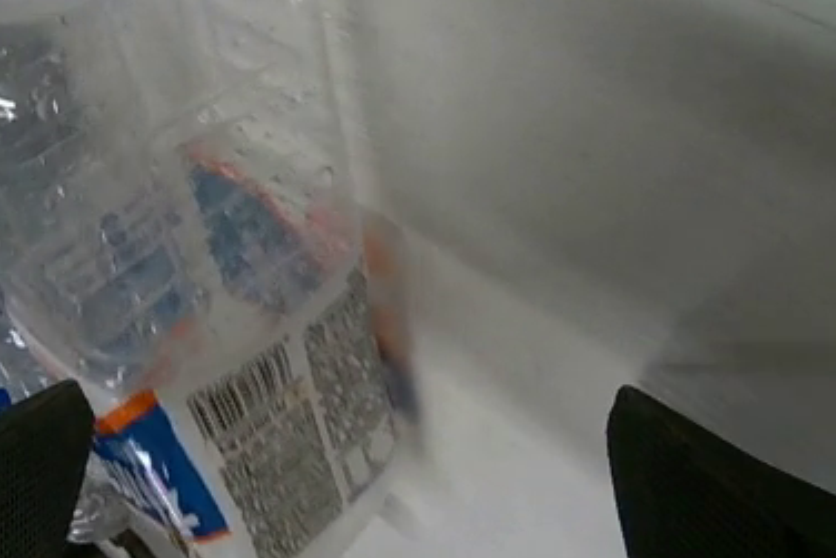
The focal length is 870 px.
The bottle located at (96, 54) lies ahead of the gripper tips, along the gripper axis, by 1.2 inches.
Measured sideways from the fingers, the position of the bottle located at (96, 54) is 1.5 inches to the left.
